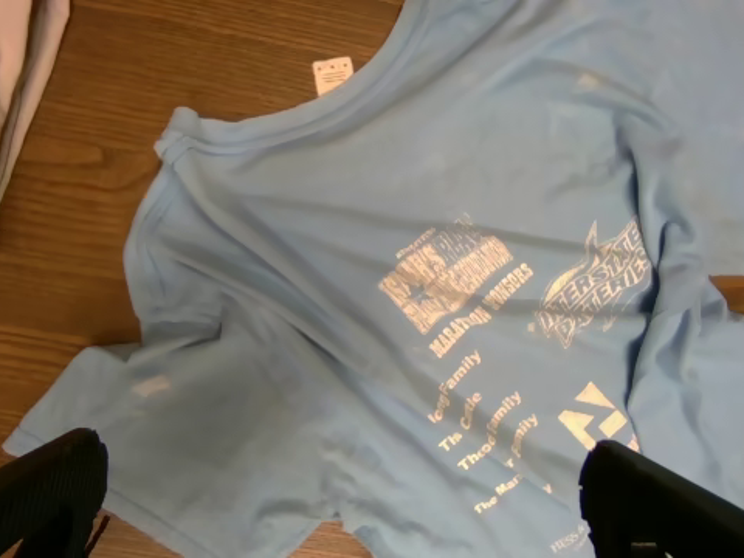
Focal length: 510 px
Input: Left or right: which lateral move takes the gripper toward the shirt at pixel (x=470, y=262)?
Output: Right
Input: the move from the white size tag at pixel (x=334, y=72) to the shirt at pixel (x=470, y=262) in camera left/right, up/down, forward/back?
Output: Right 94 millimetres, down 126 millimetres, forward 13 millimetres
